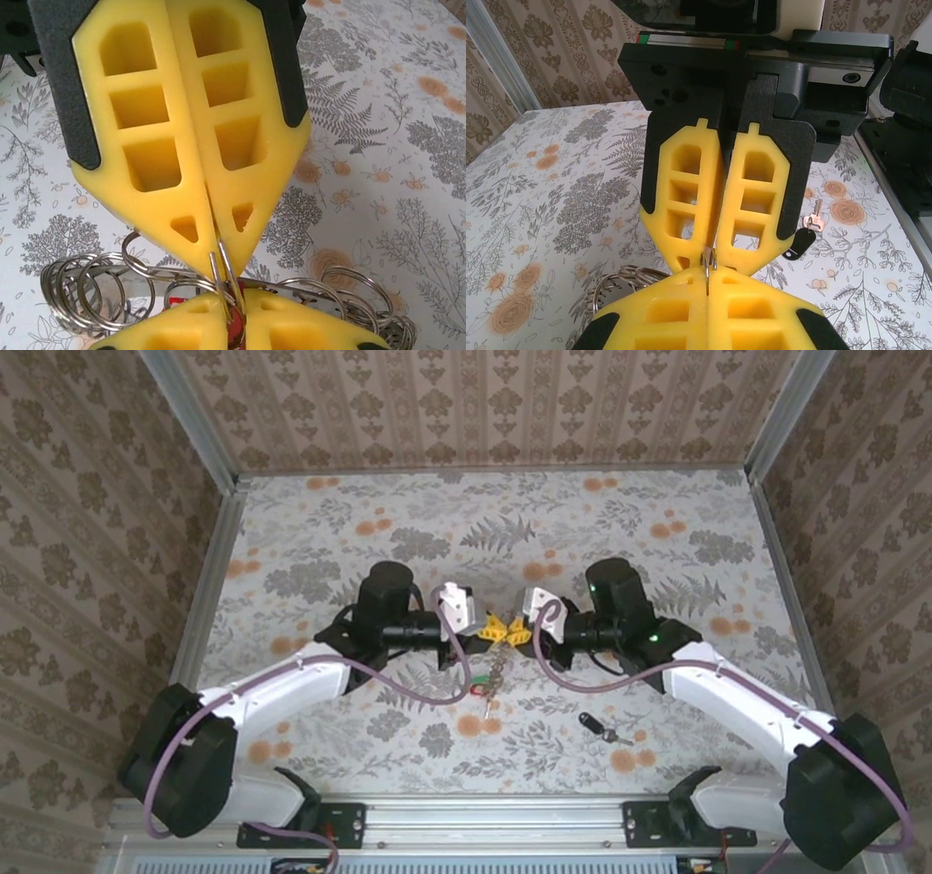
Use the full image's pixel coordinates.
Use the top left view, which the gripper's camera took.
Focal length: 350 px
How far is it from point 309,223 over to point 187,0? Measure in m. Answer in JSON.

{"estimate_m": 0.28}

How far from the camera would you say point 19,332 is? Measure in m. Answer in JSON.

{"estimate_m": 0.24}

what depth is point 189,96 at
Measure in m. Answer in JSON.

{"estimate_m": 0.07}

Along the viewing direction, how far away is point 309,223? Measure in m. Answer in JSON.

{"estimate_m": 0.32}

